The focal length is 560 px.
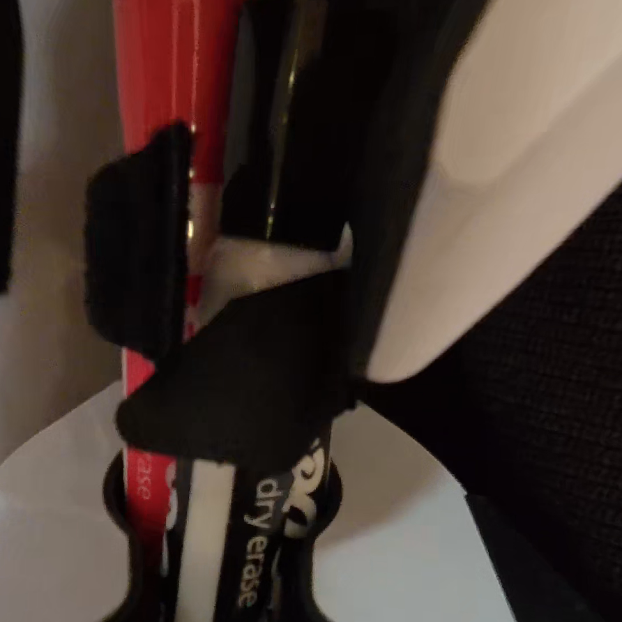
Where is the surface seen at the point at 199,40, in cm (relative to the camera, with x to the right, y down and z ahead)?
(-1.3, -2.9, 7.0)

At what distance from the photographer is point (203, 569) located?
70mm

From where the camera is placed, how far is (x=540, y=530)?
0.198m

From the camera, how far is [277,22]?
0.063 m

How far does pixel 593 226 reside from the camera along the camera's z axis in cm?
20.2

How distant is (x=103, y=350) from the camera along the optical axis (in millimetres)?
145

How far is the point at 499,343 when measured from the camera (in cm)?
21.2

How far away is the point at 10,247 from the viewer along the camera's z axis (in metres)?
0.053

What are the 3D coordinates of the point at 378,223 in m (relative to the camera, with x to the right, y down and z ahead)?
(0.005, -0.006, 0.045)

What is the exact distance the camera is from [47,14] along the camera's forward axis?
0.442 ft

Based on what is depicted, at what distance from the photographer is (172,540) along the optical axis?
0.239ft

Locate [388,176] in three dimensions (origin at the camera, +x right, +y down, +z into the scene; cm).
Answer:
(0.5, -0.9, 4.3)
